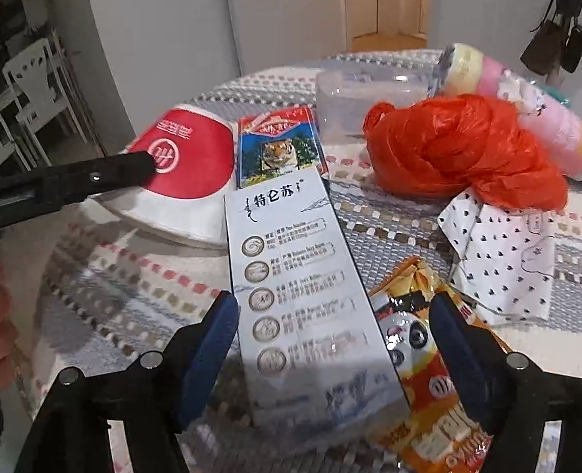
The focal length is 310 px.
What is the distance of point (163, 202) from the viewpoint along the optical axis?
0.584ft

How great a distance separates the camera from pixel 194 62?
1398 millimetres

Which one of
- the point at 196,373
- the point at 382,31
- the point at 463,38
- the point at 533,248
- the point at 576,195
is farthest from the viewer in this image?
the point at 382,31

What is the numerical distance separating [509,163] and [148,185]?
0.676 feet

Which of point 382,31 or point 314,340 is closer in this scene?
point 314,340

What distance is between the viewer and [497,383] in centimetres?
6.2

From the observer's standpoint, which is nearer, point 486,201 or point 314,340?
point 314,340

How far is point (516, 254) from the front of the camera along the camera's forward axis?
0.147m

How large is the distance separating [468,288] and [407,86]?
147 millimetres

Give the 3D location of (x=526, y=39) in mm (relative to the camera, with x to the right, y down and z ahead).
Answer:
(1109, -964, 973)

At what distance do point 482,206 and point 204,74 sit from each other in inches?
65.74

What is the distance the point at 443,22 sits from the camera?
125.9 centimetres

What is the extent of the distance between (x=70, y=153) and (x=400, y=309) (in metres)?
2.813

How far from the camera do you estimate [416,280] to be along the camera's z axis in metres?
0.160

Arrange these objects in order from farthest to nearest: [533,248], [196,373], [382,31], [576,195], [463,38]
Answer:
[382,31]
[463,38]
[576,195]
[533,248]
[196,373]

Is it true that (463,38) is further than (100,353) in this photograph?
Yes

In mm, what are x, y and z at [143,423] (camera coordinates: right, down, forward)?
(-36, 43, 57)

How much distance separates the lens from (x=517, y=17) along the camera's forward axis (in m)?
0.929

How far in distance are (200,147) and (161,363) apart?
0.150 metres

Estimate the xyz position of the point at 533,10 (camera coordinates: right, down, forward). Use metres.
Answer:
(1.093, -1.065, 0.840)

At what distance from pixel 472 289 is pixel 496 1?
167.2cm

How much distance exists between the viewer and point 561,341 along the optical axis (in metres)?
0.119

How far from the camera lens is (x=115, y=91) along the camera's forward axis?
1.225m
